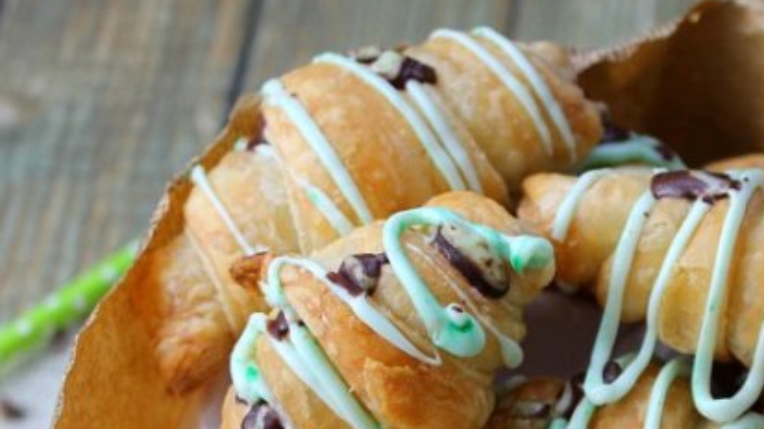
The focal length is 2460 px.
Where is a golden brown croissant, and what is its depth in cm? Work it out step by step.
Pixel: (350, 169)
Opposite edges: (135, 291), (565, 50)
Size in the image = sqrt((565 - 135)**2 + (291 - 50)**2) = 493 px
True size ~ 9.1 cm
Distance from the camera = focal length * true size / size in the image = 2460 * 9.1 / 493 = 45.4 cm
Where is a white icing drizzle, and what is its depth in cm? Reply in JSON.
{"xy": [263, 392], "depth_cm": 42.4}
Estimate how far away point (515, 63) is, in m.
0.465
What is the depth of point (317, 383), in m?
0.419
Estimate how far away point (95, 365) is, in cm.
45.4
